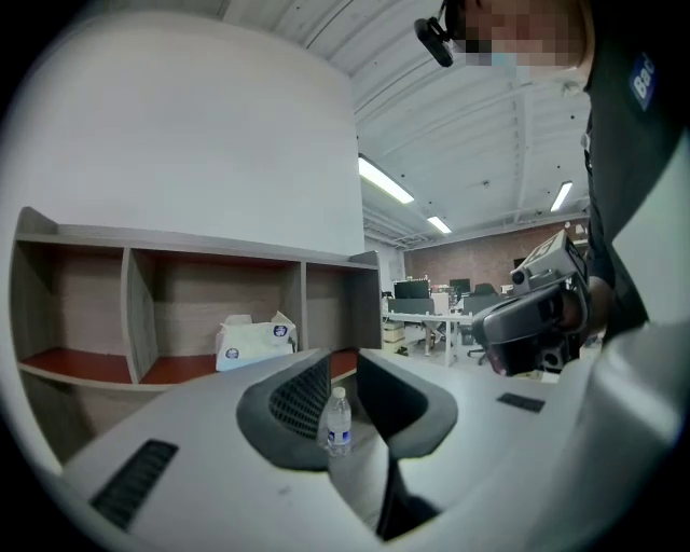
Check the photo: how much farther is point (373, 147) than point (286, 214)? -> Approximately 129.5 cm.
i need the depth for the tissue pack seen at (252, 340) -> Roughly 25.1 cm.
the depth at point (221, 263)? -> The camera is 29.8 cm from point (221, 263).
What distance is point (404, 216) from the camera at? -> It's roughly 357.3 cm from the lens.
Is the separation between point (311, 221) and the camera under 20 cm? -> no
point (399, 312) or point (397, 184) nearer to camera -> Closer: point (397, 184)
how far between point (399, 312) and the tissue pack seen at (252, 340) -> It comes to 263.4 cm.
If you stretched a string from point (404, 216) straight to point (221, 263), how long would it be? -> Approximately 388.9 cm.
